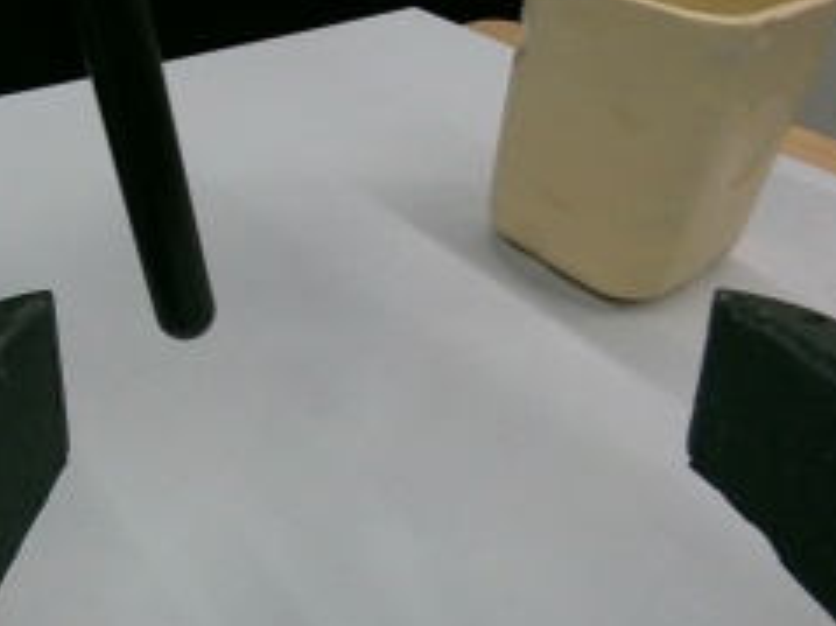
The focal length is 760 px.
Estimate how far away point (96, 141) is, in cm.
38.3
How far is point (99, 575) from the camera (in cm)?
19.1
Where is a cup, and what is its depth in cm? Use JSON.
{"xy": [676, 29], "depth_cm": 22.4}
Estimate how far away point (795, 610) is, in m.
0.188
